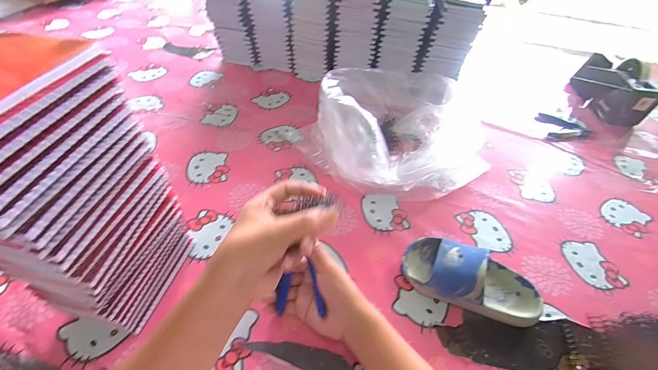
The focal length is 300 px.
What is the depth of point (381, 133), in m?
0.496
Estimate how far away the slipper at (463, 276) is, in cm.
39.1
